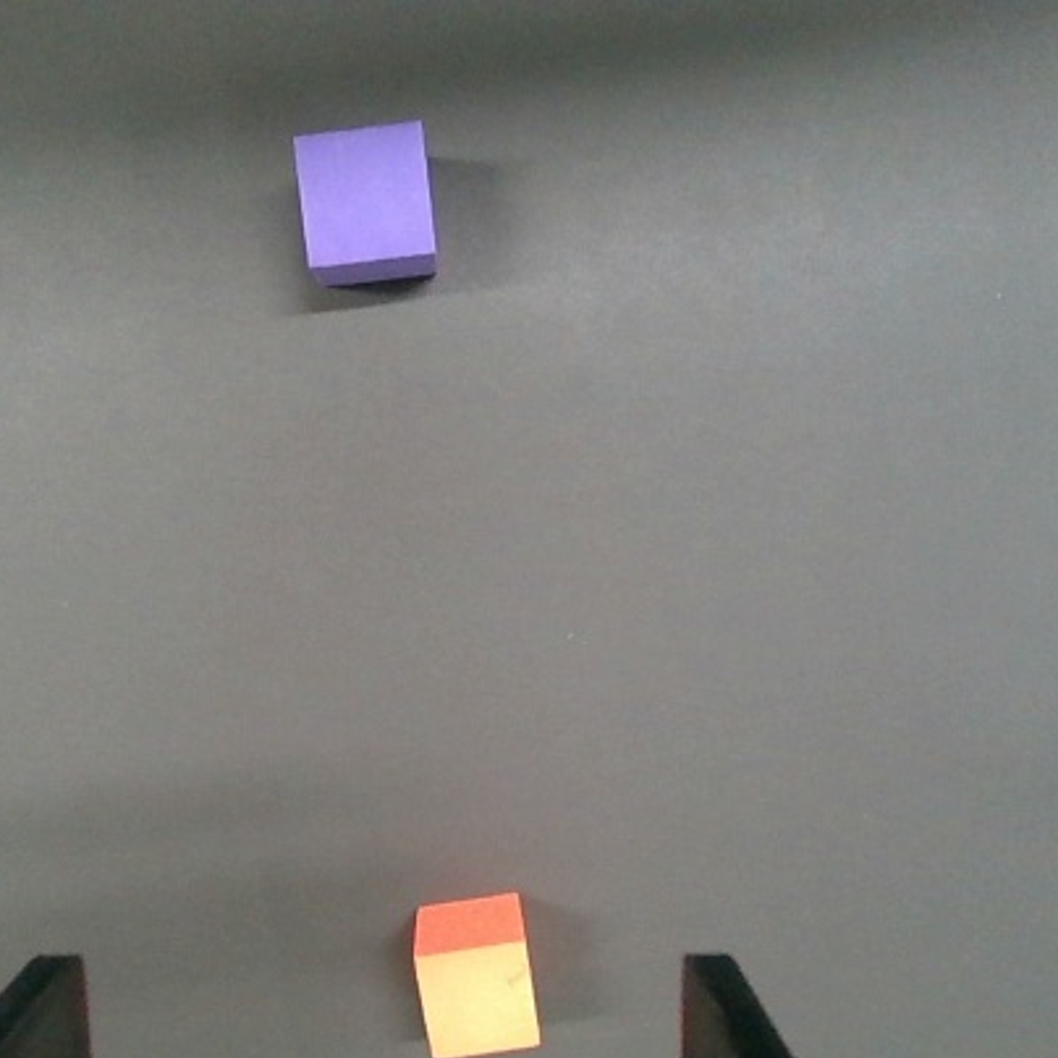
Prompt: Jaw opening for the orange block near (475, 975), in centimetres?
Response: 6.1

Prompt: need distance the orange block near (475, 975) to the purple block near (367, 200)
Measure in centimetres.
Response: 39.4

